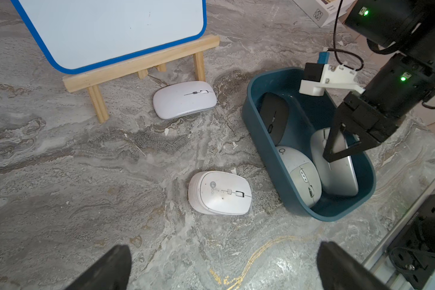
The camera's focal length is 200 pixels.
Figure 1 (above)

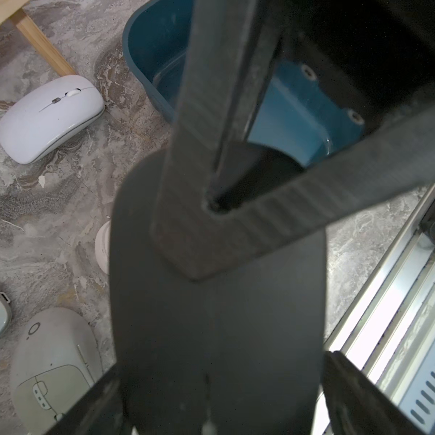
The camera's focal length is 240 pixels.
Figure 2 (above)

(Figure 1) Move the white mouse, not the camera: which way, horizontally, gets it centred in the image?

left

